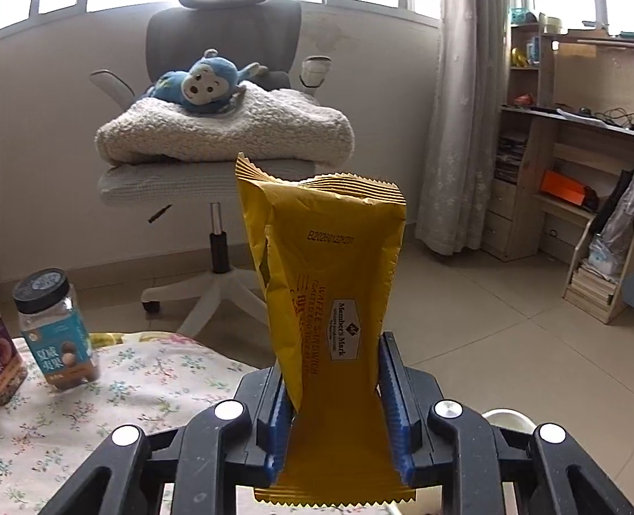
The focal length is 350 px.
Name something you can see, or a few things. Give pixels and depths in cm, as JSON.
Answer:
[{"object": "yellow wrapper", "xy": [327, 281], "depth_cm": 9.9}, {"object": "jar labels", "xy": [57, 354], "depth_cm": 37.3}]

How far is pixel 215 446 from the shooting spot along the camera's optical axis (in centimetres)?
6.6

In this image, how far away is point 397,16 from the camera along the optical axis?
122.7 cm

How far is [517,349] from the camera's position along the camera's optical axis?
88.9 centimetres

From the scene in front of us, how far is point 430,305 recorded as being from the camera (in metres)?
1.128

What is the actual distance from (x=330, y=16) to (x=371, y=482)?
1.478 m

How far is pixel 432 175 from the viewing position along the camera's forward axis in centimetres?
136.8

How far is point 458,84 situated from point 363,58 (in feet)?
1.331

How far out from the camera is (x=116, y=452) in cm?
6.0

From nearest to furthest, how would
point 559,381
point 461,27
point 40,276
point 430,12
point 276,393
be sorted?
point 276,393
point 40,276
point 559,381
point 461,27
point 430,12

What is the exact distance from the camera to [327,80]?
4.115 feet

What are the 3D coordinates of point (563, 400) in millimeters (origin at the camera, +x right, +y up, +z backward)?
(637, -375, -678)

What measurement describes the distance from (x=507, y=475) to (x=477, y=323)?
1.088 metres

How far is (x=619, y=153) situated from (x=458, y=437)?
5.406 ft

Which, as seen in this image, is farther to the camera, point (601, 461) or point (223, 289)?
point (223, 289)

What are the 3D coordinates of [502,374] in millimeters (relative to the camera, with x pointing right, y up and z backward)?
(494, -316, -801)

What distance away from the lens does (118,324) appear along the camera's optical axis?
992mm

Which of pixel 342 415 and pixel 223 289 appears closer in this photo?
pixel 342 415
